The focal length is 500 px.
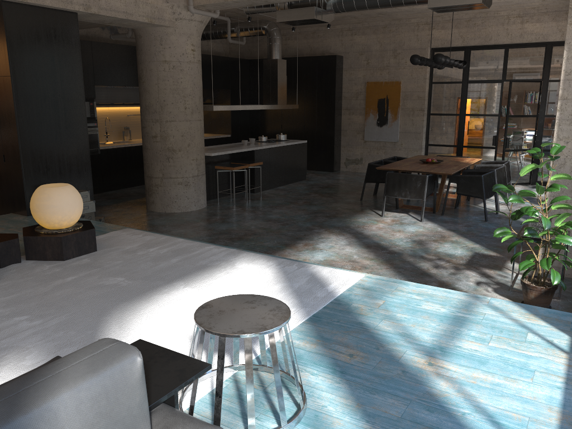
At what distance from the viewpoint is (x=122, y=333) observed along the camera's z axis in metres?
3.13

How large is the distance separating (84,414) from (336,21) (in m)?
12.3

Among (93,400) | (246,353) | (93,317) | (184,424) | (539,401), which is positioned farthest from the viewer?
(93,317)

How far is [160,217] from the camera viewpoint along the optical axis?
8192 millimetres

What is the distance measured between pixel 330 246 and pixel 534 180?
278 inches

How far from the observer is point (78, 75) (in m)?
6.66

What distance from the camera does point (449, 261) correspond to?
19.6ft

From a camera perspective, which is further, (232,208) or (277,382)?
(232,208)

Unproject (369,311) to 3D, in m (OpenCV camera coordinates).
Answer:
(0.59, 0.68, 3.47)

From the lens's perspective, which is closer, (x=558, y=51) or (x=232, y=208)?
(x=232, y=208)

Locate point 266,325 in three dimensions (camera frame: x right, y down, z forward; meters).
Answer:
(-0.08, 0.49, 2.18)

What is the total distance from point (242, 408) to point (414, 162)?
767 cm

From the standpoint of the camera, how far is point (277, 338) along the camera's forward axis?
307 cm

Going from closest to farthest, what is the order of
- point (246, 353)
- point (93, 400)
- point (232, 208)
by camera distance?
point (93, 400)
point (246, 353)
point (232, 208)

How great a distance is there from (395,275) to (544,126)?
766 centimetres

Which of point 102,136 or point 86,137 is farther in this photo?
point 102,136

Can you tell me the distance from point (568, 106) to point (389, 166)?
374cm

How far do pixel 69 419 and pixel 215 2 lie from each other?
23.6 feet

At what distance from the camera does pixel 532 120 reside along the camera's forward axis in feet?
36.3

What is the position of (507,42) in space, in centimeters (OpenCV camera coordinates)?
(488, -378, 1091)

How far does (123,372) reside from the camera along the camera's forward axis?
1482 millimetres

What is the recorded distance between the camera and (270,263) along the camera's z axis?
446cm

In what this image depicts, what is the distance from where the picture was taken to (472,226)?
7.63 metres
